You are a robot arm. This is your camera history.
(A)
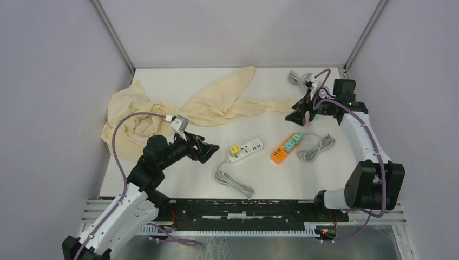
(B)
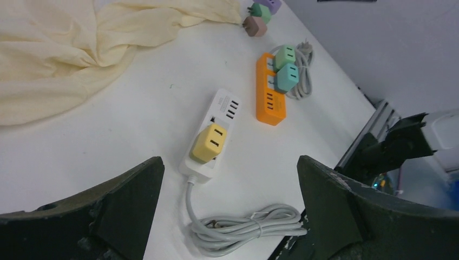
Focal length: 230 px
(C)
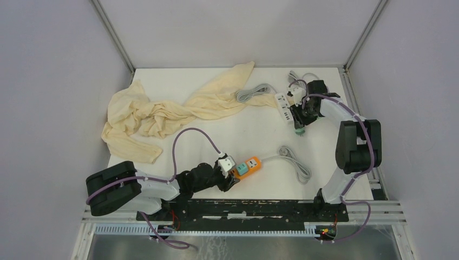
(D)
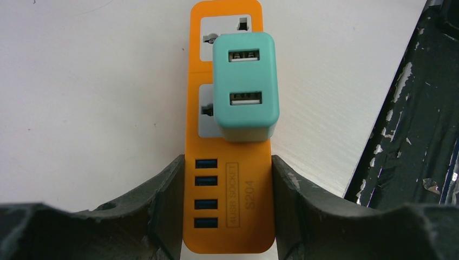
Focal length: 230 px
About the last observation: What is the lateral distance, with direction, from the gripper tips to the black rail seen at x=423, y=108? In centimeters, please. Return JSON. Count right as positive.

{"right_cm": 16.7}

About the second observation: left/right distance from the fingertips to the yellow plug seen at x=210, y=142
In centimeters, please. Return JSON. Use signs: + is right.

{"right_cm": -2.6}

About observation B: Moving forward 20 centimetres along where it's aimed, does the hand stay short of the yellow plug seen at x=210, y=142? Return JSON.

{"answer": false}

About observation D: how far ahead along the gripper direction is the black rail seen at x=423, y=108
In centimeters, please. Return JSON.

{"answer_cm": 6.1}

